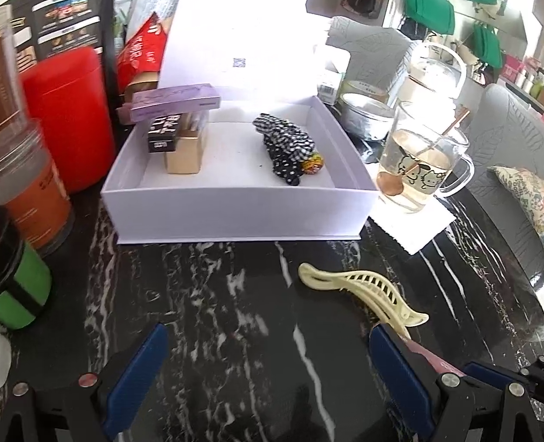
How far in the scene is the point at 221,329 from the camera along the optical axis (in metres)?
0.173

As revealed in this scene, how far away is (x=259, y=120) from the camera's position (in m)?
0.302

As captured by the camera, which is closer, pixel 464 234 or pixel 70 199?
pixel 70 199

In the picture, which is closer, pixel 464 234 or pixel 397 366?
pixel 397 366

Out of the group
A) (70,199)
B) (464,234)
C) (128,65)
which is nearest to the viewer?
(70,199)

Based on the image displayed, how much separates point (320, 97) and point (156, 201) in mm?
424

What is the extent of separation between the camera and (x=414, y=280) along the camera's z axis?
0.223 meters

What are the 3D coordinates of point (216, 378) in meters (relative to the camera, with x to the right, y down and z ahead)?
(-0.036, 0.100, 0.148)

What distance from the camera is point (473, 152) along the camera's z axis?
1.591ft

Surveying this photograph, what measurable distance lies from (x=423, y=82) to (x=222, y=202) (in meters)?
0.364

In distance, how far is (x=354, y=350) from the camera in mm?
172

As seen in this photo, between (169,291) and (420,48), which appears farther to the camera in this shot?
(420,48)

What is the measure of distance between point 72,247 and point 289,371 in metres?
0.218

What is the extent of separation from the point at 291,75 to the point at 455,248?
31.8 cm

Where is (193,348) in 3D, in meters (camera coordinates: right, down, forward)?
(-0.053, 0.085, 0.160)

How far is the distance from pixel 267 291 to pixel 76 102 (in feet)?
0.821

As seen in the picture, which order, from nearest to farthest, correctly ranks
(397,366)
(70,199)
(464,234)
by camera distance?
(397,366)
(70,199)
(464,234)

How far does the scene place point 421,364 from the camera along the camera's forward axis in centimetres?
7.2

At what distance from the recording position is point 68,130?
0.642ft

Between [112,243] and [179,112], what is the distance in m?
0.141

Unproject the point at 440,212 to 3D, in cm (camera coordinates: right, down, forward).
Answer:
(22.1, -1.7, 30.2)

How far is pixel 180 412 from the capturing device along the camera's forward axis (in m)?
0.128

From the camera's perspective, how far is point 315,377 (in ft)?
0.512
